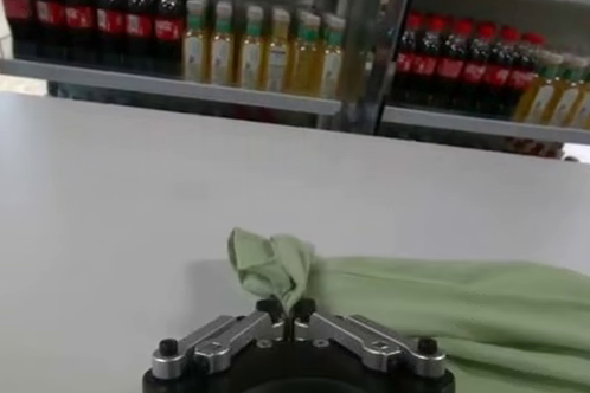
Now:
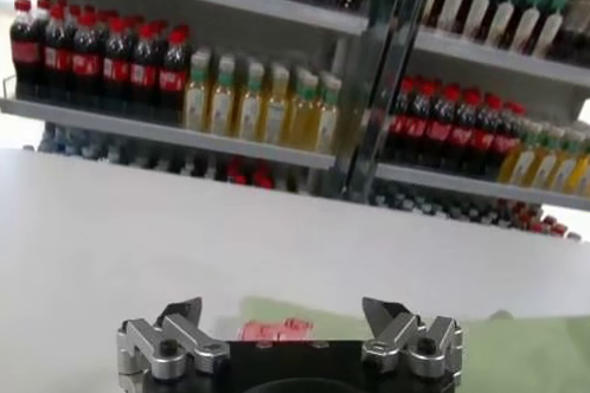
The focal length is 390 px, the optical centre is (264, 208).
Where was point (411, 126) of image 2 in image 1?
[420, 64]
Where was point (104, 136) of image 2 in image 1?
[106, 91]
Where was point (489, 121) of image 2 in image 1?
[505, 55]
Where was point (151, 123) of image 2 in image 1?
[150, 76]
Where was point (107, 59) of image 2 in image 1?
[100, 10]
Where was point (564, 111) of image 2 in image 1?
[589, 41]
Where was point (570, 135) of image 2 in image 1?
out of view
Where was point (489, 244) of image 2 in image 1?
[499, 168]
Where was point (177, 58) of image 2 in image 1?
[171, 5]
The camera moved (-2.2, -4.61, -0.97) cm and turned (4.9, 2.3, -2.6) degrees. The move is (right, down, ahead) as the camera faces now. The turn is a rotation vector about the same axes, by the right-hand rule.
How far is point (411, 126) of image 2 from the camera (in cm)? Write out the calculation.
In image 1: (420, 64)
Lens distortion: small
Without the rotation = (420, 64) rotated by (-4.9, -2.3, 2.6) degrees = (404, 109)
Parallax in y = 109 - 126 = -17 px
Pixels from centre = 109 - 208 = -99 px
Depth = (focal length · move down - pixels from centre · move ahead) / parallax = (390 · (-4.61) - (-99) · (-0.97)) / (-17) = (-1797.9 - 96.03) / (-17) = -1893.93 / (-17) = 111.4 cm
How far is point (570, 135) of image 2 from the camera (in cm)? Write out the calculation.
In image 1: out of view, so can't triangulate
Estimated depth ≈ 115.9 cm
